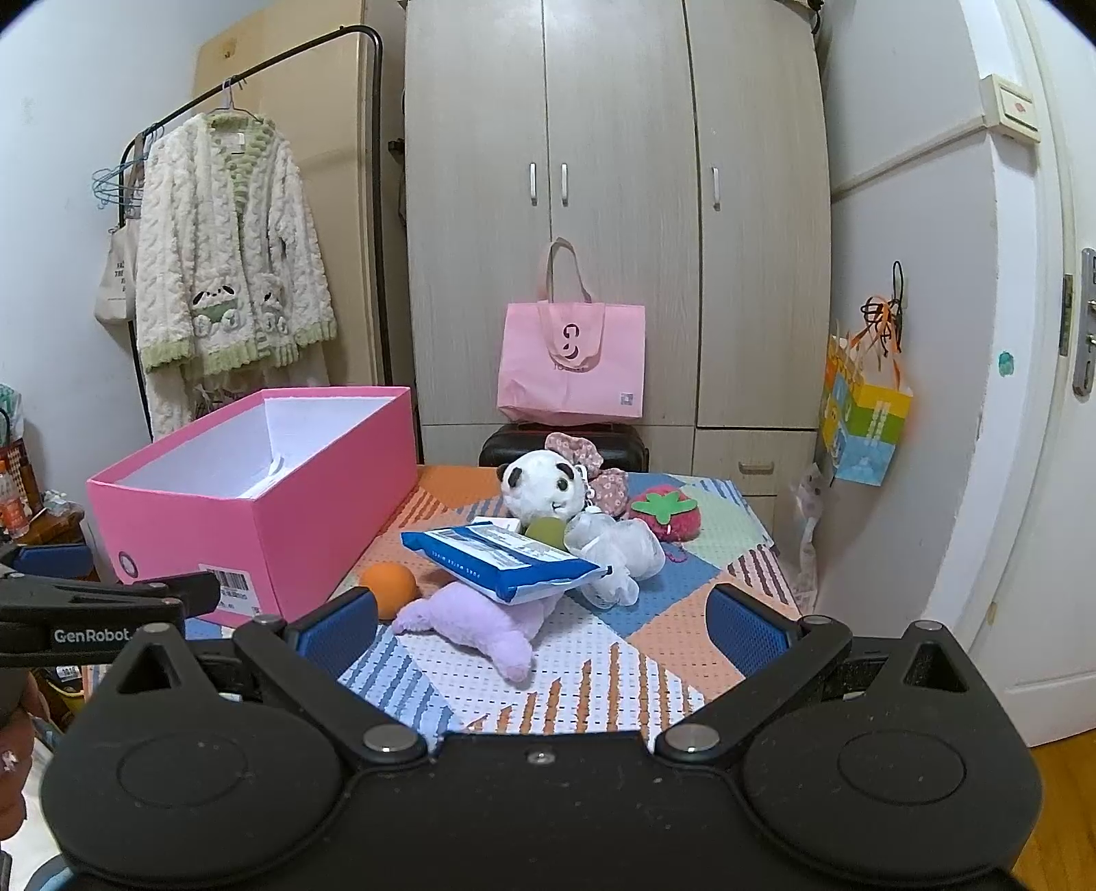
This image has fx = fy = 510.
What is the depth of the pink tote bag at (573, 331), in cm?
113.6
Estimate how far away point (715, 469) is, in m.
1.288
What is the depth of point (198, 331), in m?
0.911
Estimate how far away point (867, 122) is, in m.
0.757
